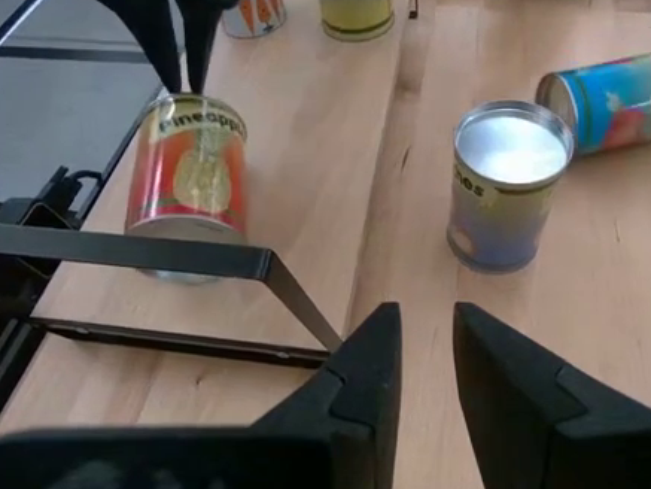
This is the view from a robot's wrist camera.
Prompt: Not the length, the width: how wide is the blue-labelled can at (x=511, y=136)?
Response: 5.6 cm

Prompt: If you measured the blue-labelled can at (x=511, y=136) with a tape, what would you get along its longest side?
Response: 11.3 cm

